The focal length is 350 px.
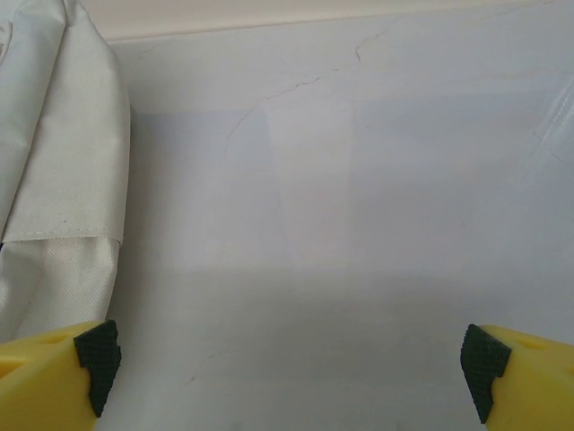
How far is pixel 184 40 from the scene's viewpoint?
1.226 feet

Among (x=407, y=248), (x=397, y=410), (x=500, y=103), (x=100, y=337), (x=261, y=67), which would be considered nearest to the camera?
(x=100, y=337)

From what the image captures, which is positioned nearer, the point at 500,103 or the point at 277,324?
the point at 277,324

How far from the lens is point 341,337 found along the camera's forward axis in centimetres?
15.9

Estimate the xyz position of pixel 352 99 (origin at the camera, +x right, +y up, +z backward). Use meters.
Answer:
(0.054, 0.090, -0.274)

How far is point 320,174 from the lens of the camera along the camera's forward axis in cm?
22.5

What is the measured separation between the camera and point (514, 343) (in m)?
0.077

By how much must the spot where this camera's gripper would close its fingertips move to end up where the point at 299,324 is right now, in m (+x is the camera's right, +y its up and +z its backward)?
(0.005, -0.018, -0.071)

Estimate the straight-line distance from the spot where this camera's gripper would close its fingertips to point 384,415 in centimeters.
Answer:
7.4

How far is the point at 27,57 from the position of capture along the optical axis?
0.212m

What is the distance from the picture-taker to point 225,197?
0.728 feet

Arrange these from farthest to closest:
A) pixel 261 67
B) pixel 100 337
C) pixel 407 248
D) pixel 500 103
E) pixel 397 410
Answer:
pixel 261 67, pixel 500 103, pixel 407 248, pixel 397 410, pixel 100 337

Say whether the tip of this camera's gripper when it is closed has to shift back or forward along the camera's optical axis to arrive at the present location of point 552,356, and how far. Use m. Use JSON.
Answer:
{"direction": "back", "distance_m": 0.022}

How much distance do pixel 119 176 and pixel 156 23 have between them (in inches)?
11.78

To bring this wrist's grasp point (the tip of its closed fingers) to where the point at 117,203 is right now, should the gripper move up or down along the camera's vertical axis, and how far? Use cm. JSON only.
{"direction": "up", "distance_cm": 4.0}

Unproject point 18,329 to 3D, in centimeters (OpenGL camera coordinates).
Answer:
(-10.7, -4.6, -14.0)

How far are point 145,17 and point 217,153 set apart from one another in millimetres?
267

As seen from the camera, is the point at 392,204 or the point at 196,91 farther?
the point at 196,91

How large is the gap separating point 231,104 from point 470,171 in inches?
7.24

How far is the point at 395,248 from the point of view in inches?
7.28

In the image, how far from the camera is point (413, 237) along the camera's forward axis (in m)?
0.188

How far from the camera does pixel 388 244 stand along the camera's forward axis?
18.7cm

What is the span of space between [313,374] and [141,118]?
242mm

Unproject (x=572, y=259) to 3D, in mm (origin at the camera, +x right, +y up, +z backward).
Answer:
(141, -22, -170)

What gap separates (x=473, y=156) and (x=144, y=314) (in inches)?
8.41

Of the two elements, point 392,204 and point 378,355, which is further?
point 392,204

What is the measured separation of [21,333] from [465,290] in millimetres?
193
